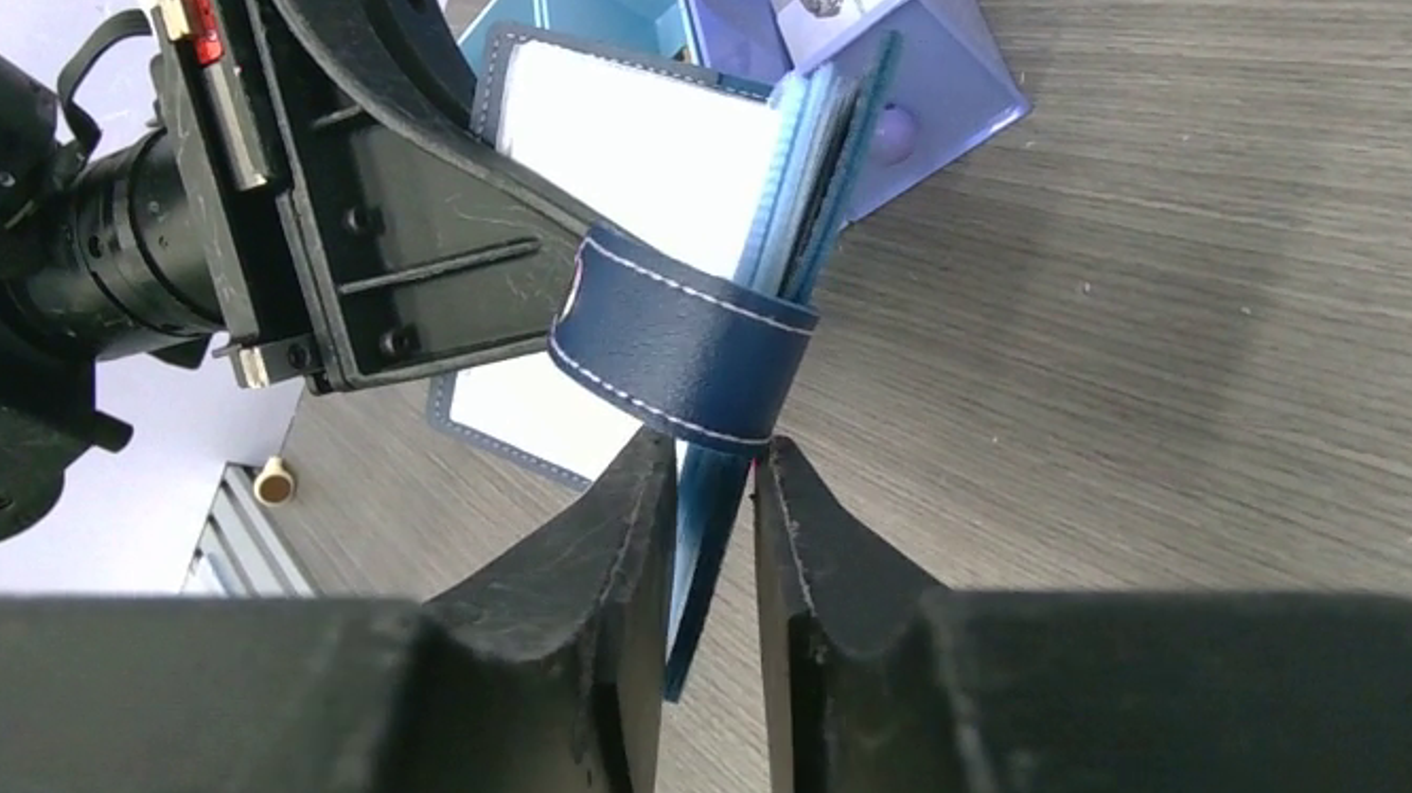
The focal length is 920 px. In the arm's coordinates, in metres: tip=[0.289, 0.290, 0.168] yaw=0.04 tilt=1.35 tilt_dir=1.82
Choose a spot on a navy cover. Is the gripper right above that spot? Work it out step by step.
Navy cover: pixel (702, 550)
Where the gripper would land: (1095, 563)
Gap right in the picture ≈ 0.006 m (as if seen from straight overhead; perspective puts the point's pixel left of the landing spot)
Gap up in the picture ≈ -0.018 m
Picture right, in the arm's axes = (cos(yaw), sin(yaw)) = (cos(0.04), sin(0.04)) = (0.999, 0.040)
Picture up, in the arm's axes = (-sin(yaw), cos(yaw)) = (-0.040, 0.999)
Move = gap right × picture right + gap up × picture up = 0.006 × (0.999, 0.040) + (-0.018) × (-0.040, 0.999) = (0.007, -0.018) m
New position = tip + move = (0.289, 0.290) + (0.007, -0.018) = (0.296, 0.272) m
Distance to move = √(0.007² + (-0.018)²) = 0.019 m
Lined up (within 0.02 m)? 0.019 < 0.02, so yes
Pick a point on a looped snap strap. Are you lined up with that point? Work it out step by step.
Looped snap strap: pixel (687, 346)
Where the gripper would land: (1095, 563)
Gap right in the picture ≈ 0.017 m (as if seen from straight overhead; perspective puts the point's pixel left of the landing spot)
Gap up in the picture ≈ 0.007 m
Picture right, in the arm's axes = (cos(yaw), sin(yaw)) = (cos(0.04), sin(0.04)) = (0.999, 0.040)
Picture up, in the arm's axes = (-sin(yaw), cos(yaw)) = (-0.040, 0.999)
Move = gap right × picture right + gap up × picture up = 0.017 × (0.999, 0.040) + 0.007 × (-0.040, 0.999) = (0.017, 0.008) m
New position = tip + move = (0.289, 0.290) + (0.017, 0.008) = (0.306, 0.298) m
Distance to move = √(0.017² + 0.008²) = 0.019 m
Lined up (within 0.02 m)? 0.019 < 0.02, so yes
